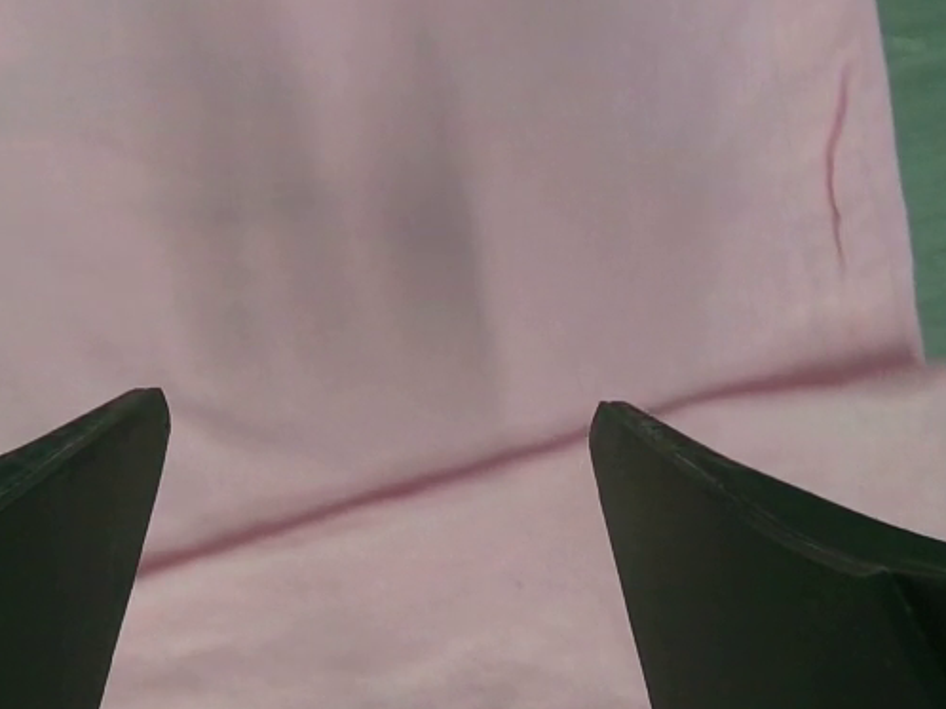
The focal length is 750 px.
forward distance from fingertips along the approach axis to the pink cloth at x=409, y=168 - 9.3 cm
the pink cloth horizontal offset from tool tip - 0.8 cm to the right
